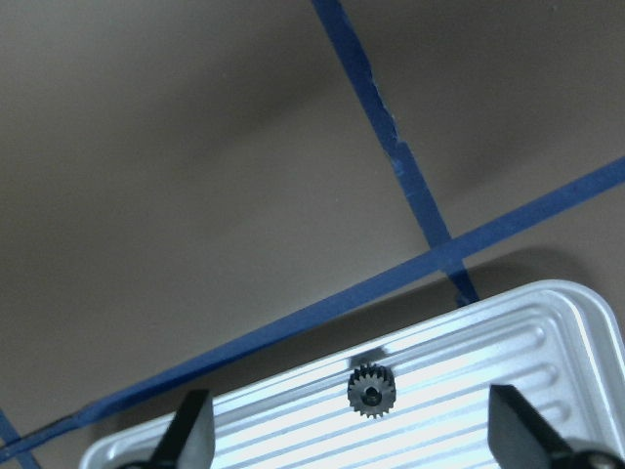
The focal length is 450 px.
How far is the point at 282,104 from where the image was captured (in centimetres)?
19.1

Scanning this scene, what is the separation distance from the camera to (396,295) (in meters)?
0.205

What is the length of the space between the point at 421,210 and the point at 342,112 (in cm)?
5.4

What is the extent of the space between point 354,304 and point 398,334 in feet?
0.078

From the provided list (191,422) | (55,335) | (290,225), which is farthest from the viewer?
(55,335)

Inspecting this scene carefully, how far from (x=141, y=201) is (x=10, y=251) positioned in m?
0.072

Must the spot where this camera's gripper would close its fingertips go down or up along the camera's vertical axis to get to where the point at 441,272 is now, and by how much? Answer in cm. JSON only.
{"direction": "up", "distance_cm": 4.1}

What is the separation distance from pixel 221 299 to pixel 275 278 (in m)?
0.028

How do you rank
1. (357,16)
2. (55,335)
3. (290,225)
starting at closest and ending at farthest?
(357,16)
(290,225)
(55,335)

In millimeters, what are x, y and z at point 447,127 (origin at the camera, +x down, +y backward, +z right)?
(-44, -188, 55)

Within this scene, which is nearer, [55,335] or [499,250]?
[499,250]

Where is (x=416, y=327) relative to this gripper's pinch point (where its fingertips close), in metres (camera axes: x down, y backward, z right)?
(-0.016, -0.044, 0.034)

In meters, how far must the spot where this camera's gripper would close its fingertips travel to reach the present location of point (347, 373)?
0.054

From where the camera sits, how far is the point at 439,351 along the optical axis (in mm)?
207

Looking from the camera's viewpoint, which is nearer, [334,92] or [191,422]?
[191,422]

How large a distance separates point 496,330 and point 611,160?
0.086m

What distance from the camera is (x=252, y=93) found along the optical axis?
0.191 m

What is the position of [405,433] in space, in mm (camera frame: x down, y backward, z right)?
(95, -218, 44)

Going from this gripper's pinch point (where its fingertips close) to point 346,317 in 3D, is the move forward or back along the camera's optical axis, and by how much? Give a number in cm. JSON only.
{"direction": "forward", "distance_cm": 4.9}

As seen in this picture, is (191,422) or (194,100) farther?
(194,100)

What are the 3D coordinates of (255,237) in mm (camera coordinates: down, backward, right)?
(2, -205, -27)

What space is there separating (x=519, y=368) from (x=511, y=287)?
0.039 meters

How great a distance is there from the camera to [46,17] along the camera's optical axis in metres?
0.190

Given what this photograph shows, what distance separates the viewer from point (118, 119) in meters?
0.198

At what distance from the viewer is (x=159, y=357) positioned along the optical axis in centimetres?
22.2

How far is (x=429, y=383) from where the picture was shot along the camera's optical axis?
0.211 metres

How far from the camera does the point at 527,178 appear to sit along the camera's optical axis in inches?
7.47
